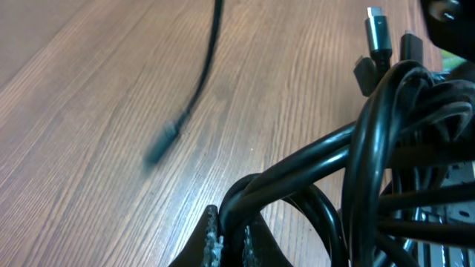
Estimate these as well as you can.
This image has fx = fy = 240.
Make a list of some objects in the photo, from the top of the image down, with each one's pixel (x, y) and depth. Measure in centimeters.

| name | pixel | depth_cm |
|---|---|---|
| black cable | [384, 119] | 6.4 |
| black cable | [165, 139] | 39.7 |
| black cable | [308, 154] | 7.5 |
| black cable | [441, 154] | 8.9 |
| black cable | [312, 202] | 8.9 |
| black cable | [240, 215] | 8.2 |

